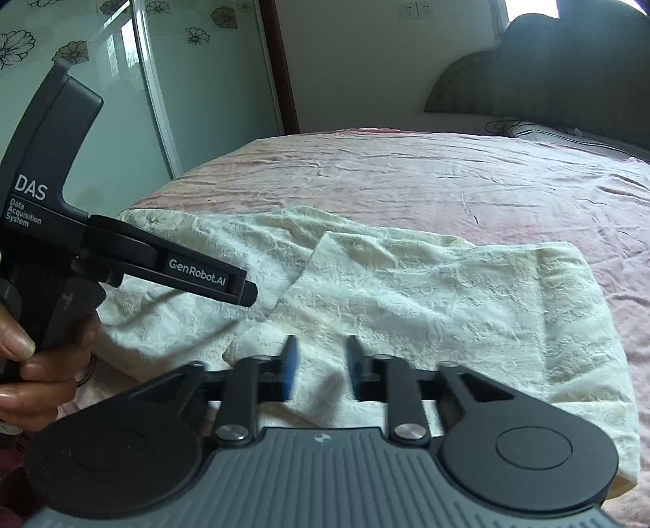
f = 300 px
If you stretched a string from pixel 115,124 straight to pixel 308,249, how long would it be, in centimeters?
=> About 89.2 centimetres.
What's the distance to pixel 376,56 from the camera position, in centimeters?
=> 120.3 centimetres or so.
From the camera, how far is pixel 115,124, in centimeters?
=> Around 71.3 centimetres.
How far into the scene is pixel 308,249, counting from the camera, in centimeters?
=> Maybe 28.8 centimetres.
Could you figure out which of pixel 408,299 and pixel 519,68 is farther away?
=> pixel 519,68
